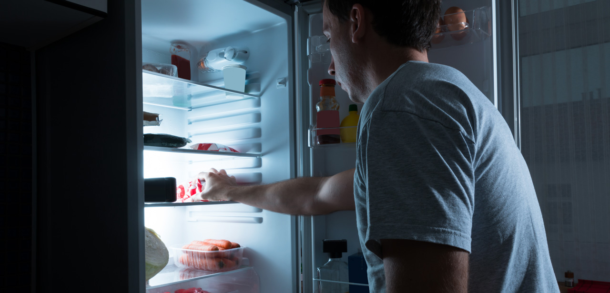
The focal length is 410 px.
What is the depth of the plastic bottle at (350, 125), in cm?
147.2
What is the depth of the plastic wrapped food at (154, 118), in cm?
153.0
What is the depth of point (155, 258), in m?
1.392
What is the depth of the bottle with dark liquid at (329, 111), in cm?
148.7
